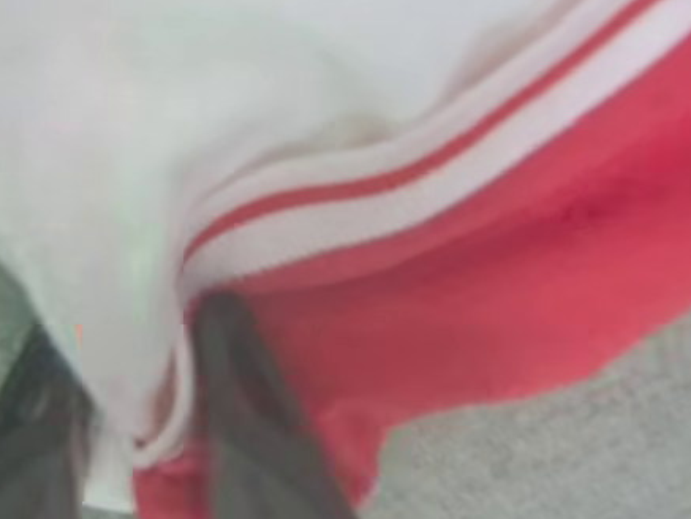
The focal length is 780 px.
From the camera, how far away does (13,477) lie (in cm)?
6.9

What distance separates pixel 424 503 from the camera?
0.123 m

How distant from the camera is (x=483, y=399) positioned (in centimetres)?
11.2

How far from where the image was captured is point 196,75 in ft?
0.266

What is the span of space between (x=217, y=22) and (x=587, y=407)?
0.266 ft

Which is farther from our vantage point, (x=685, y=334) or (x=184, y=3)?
(x=685, y=334)

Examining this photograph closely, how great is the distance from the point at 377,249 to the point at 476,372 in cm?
2.4

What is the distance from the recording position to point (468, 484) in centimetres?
12.4

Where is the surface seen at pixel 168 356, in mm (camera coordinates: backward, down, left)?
(-90, 12, 21)

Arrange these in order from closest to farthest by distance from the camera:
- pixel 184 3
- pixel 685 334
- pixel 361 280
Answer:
pixel 184 3 < pixel 361 280 < pixel 685 334

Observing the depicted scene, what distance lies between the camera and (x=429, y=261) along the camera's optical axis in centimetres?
10.2

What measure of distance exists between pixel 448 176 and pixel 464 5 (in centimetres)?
1.9

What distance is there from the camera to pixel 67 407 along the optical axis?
0.257 ft

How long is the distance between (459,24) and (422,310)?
0.036 metres

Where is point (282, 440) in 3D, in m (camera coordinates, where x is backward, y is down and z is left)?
(-0.077, 0.018, 0.006)

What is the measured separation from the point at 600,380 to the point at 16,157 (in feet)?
0.288

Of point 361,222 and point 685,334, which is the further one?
point 685,334

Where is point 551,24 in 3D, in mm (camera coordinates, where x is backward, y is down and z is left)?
(-91, -26, -22)

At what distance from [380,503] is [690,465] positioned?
0.053 m

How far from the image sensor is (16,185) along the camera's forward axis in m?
0.078

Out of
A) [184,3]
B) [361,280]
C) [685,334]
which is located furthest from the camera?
[685,334]

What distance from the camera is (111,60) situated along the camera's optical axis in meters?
0.077
